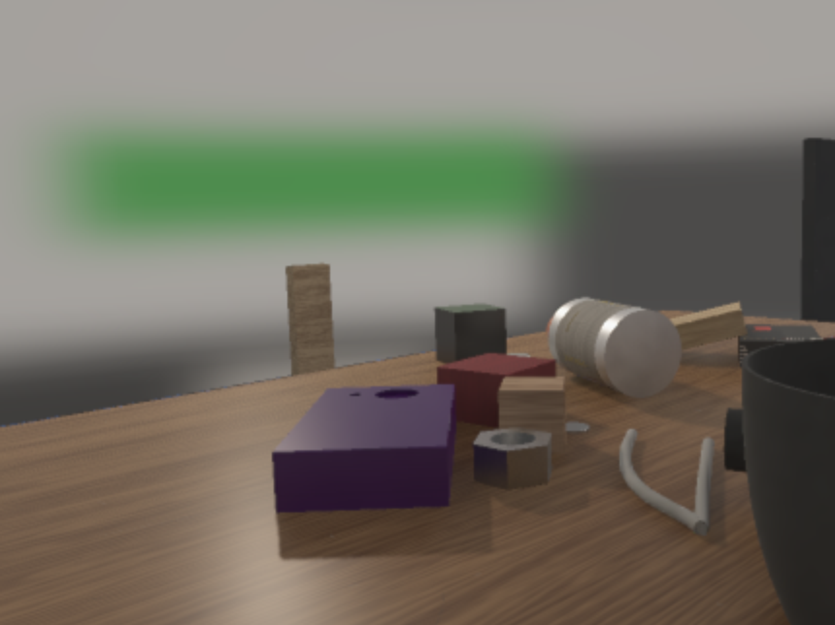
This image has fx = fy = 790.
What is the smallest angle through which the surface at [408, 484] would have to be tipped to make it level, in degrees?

90 degrees

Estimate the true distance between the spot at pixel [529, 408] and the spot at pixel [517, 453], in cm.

5.9 centimeters

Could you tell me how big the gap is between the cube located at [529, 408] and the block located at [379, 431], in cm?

2.7 centimeters

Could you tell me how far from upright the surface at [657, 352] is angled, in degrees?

0 degrees

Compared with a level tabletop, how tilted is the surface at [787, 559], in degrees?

78 degrees

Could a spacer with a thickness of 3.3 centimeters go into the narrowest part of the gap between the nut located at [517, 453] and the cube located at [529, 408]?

no

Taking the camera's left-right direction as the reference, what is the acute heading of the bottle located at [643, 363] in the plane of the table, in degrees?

75 degrees

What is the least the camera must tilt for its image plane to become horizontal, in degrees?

83 degrees

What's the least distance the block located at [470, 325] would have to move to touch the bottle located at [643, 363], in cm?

4.5 centimeters

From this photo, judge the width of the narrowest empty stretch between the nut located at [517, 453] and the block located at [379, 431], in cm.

1.2 centimeters

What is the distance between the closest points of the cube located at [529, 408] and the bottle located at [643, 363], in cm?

9.2 centimeters

